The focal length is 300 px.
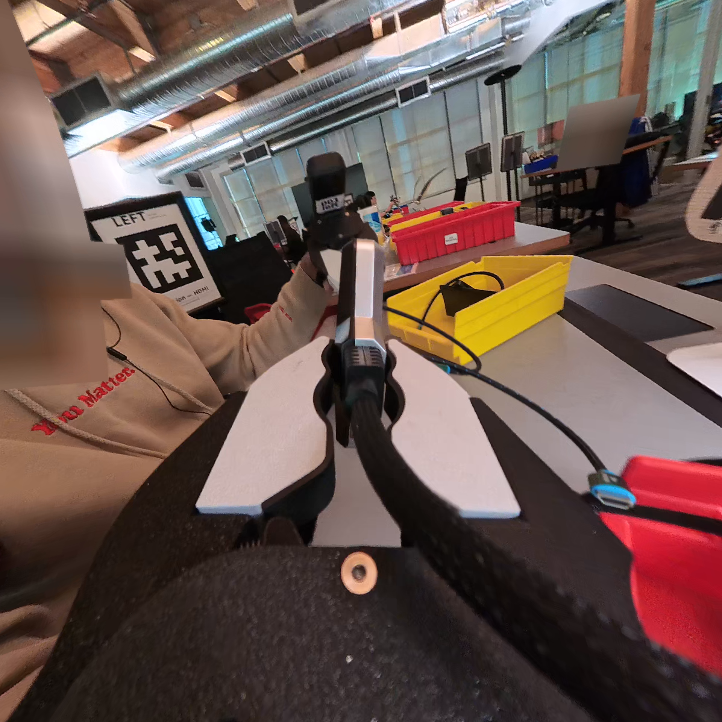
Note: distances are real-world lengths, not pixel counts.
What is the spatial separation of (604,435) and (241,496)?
0.393 m

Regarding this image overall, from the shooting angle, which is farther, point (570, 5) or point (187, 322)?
point (570, 5)

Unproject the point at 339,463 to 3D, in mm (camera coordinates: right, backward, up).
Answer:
(-28, -401, -136)

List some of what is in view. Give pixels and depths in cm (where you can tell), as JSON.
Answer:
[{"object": "thick black braided cable", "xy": [375, 430]}, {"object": "yellow bin", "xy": [488, 304], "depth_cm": 49.1}]

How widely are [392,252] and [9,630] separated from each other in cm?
144.7

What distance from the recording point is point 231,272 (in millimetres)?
1286

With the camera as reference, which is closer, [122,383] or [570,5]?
[122,383]

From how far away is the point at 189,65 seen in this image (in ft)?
9.694

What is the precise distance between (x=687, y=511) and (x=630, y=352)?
1.078ft

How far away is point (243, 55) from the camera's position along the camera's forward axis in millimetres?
2971

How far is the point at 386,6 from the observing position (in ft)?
9.278

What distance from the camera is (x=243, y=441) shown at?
0.077 m

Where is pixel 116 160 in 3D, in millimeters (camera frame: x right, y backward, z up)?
(-3874, -4804, 3188)

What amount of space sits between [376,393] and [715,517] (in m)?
0.227

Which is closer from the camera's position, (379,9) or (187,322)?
(187,322)

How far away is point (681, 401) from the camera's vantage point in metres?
0.336

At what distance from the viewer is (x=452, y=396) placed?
0.310 ft

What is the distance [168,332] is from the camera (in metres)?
0.469
